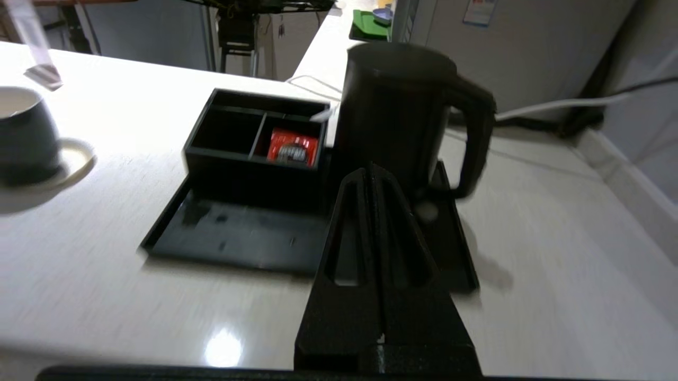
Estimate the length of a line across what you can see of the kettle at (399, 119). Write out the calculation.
Actual size ≈ 15.8 cm
Endpoints: (339, 110), (491, 133)
Apparent size = √((491 - 339)² + (133 - 110)²) = 154 px
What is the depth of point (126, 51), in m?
1.715
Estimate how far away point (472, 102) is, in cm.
31.2
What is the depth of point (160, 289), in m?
0.311
